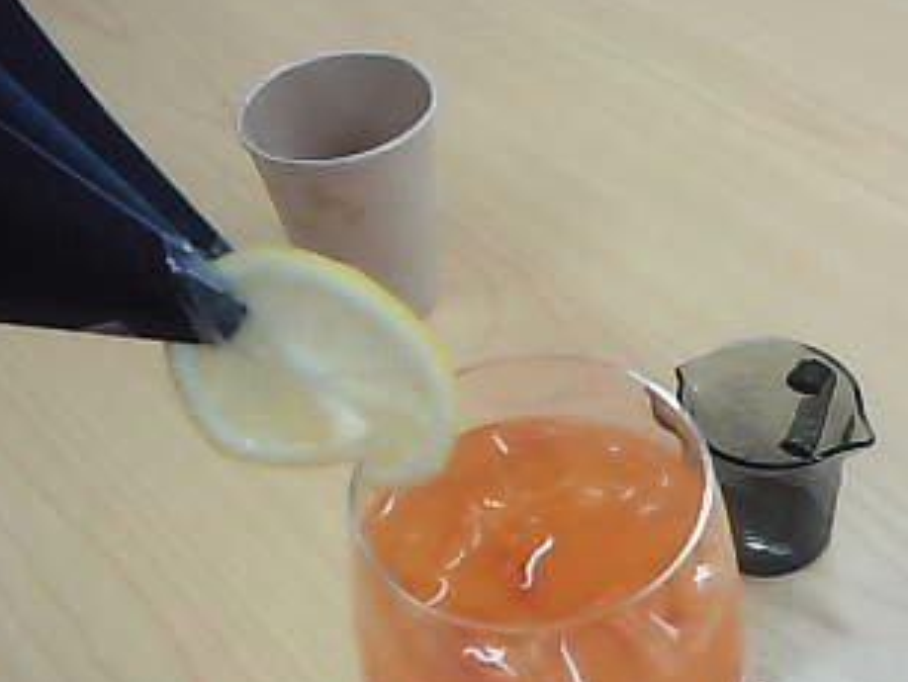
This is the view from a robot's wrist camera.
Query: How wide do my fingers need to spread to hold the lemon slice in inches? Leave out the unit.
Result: 1.6
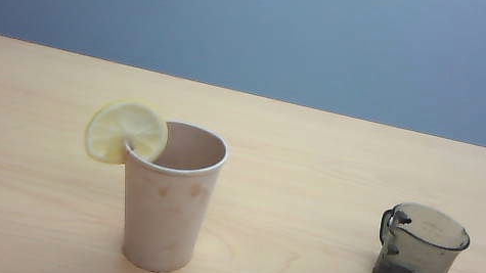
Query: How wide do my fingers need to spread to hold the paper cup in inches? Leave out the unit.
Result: 2.3
